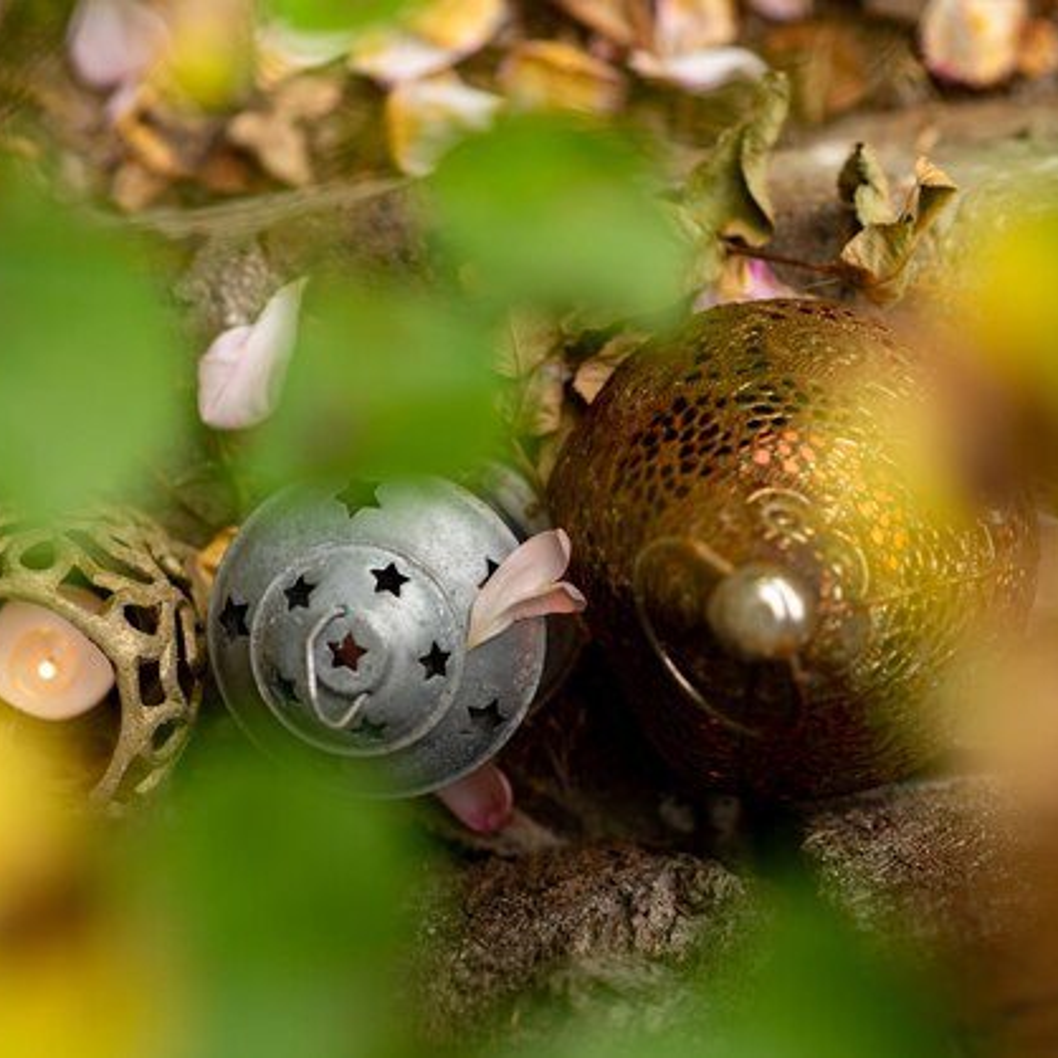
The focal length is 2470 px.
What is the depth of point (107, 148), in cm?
86.1
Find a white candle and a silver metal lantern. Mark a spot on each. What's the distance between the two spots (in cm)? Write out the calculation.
White candle: pixel (44, 659), depth ≈ 69.4 cm
Silver metal lantern: pixel (373, 634), depth ≈ 64.1 cm
Difference in the image plane ≈ 9.7 cm
Depth difference = 69.4 − 64.1 = 5.3 cm
Distance = √(difference in the image plane² + depth difference²) = √(9.7² + 5.3²) = 11.1 cm
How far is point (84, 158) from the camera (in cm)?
85.9
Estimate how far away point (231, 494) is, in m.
0.759
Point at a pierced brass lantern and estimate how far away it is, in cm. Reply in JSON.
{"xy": [112, 626], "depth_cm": 66.9}
